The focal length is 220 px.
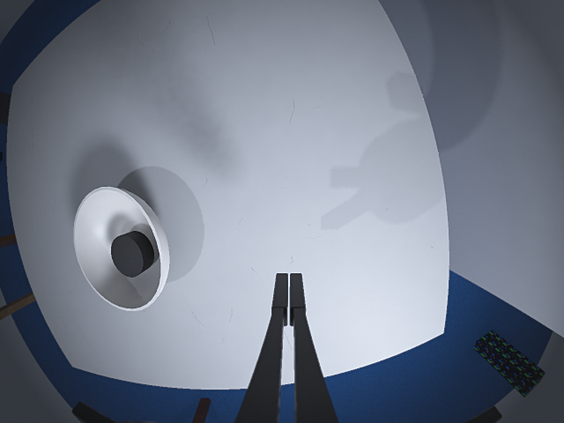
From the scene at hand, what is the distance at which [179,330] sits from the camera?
0.769ft

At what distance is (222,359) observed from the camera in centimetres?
23.9

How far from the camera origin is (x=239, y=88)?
20.1cm

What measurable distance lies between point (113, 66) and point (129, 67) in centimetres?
3.3

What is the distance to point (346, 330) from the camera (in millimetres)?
233

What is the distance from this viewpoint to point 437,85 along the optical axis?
30.9 centimetres

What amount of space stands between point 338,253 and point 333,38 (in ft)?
0.775

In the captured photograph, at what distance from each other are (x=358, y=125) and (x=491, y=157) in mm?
257

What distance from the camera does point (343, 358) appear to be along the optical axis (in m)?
0.239

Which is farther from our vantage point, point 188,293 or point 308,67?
point 188,293

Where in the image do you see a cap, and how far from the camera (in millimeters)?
(132, 253), 192 millimeters

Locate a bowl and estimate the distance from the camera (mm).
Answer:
(97, 239), 200 mm

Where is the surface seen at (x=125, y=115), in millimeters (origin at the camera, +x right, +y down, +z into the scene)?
(-184, -113, 203)

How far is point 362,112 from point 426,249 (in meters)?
0.170

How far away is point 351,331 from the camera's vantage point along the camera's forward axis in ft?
0.767

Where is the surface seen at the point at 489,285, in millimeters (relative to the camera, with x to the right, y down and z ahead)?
(387, 139, 275)

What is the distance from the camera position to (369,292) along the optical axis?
227mm

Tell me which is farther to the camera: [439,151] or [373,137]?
[439,151]

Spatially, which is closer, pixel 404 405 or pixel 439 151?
pixel 439 151
